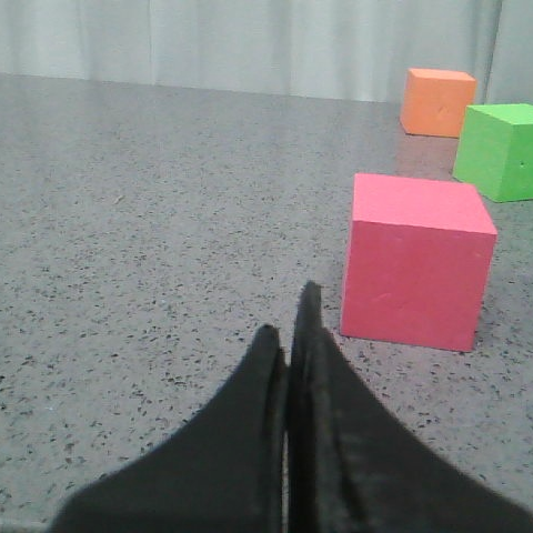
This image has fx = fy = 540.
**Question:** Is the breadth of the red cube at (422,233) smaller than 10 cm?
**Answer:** Yep.

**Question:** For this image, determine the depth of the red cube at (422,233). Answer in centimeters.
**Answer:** 22.9 cm.

